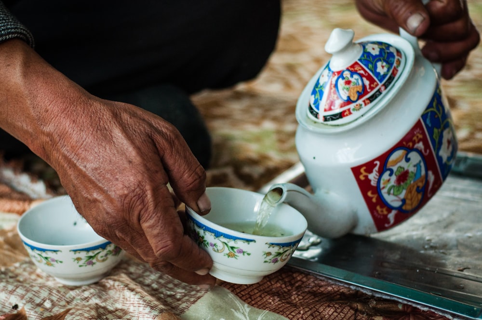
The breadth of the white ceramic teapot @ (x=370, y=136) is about 17.6 centimeters.
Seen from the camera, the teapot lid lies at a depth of 61.3 centimeters.
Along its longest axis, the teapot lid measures 8.7 centimeters.
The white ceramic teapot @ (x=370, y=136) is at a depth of 61.2 centimeters.
